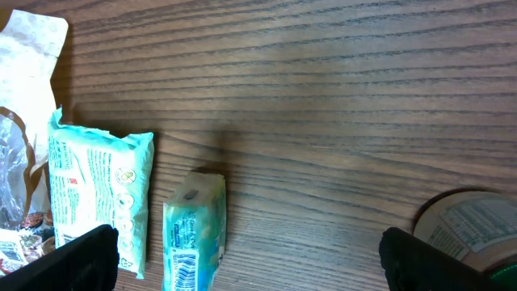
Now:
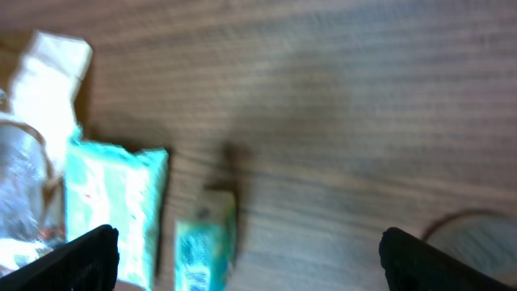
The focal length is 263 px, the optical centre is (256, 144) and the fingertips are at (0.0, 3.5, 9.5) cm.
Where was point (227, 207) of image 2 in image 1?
[216, 189]
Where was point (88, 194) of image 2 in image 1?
[73, 179]
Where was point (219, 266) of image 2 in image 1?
[208, 249]
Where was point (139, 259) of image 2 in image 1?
[128, 244]
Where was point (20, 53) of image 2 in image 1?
out of view
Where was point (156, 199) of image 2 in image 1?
[143, 182]
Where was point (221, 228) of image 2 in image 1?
[210, 210]
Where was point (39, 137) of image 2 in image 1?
[19, 121]
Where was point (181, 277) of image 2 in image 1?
[170, 261]
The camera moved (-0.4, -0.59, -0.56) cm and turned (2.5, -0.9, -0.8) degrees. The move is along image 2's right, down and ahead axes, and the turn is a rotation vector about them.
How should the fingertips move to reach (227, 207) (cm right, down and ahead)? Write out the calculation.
In image 1: (216, 189)
Lens distortion: small
With the camera's turn undone = (216, 189) rotated by (-2.5, 0.9, 0.8) degrees = (219, 200)
Shift in x = 219 - 227 = -8 px, too small to triangulate
Depth ≈ 16.9 cm
Right of the camera = (x - centre x) * depth / focal length = (227 - 256) * 16.9 / 263 = -1.9 cm
Down from the camera = (y - centre y) * depth / focal length = (207 - 144) * 16.9 / 263 = 4.0 cm
From the fingertips = (right, down, depth) - fingertips = (-1.9, 4.0, 16.9) - (0.0, 3.5, 9.5) = (-1.9, 0.5, 7.4) cm
Between the fingers? no
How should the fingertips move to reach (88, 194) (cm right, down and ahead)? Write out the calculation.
In image 1: (73, 179)
Lens distortion: small
With the camera's turn undone = (73, 179) rotated by (-2.5, 0.9, 0.8) degrees = (77, 188)
Shift in x = 77 - 88 = -11 px
Pixels from centre = 77 - 256 = -179 px
Depth = (focal length * move right - pixels from centre * move ahead) / shift = (263 * (-0.4) - (-179) * (-0.56)) / (-11) = (-105.2 - 100.24) / (-11) = -205.44 / (-11) = 18.7 cm
Right of the camera = (x - centre x) * depth / focal length = (88 - 256) * 18.7 / 263 = -11.9 cm
Down from the camera = (y - centre y) * depth / focal length = (194 - 144) * 18.7 / 263 = 3.6 cm
From the fingertips = (right, down, depth) - fingertips = (-11.9, 3.6, 18.7) - (0.0, 3.5, 9.5) = (-11.9, 0.1, 9.2) cm
Between the fingers? no
